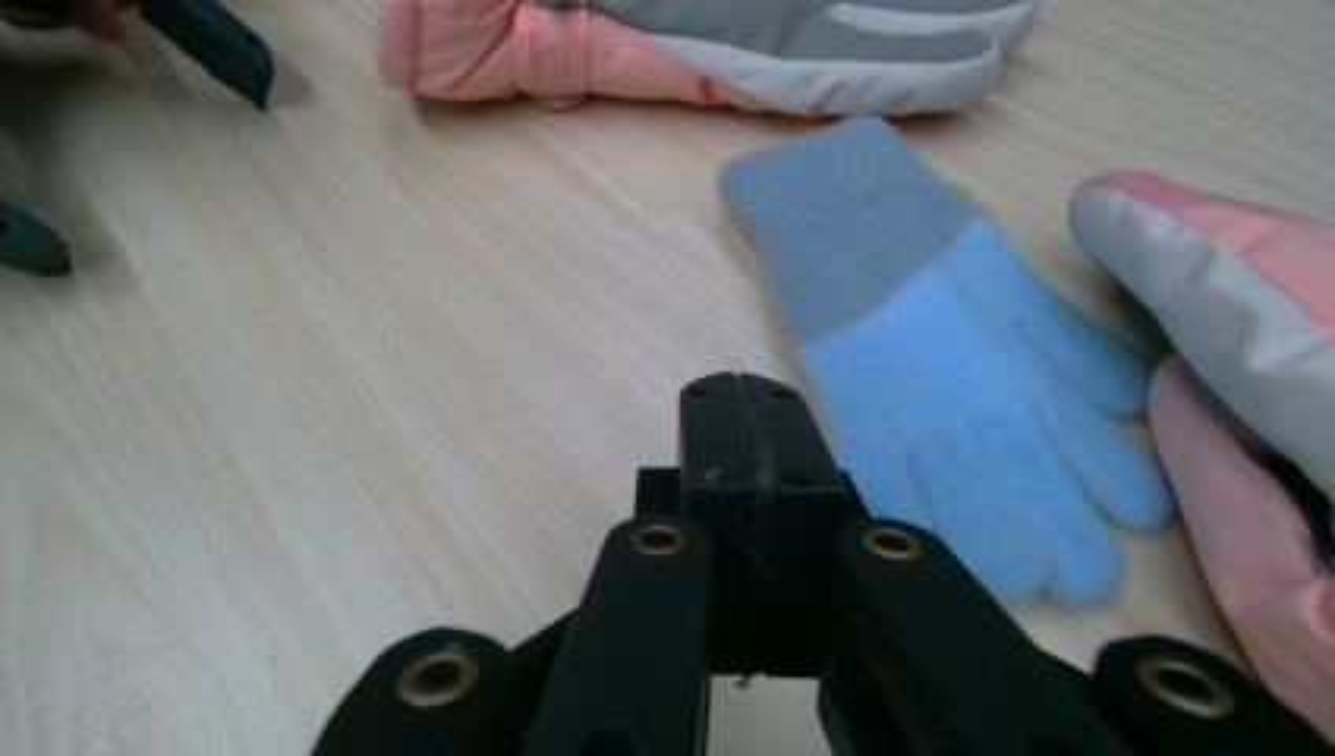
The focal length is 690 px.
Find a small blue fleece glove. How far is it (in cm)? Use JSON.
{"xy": [974, 385], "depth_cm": 15.3}
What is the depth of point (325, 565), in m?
0.14
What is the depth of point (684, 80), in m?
0.21
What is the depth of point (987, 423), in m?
0.15
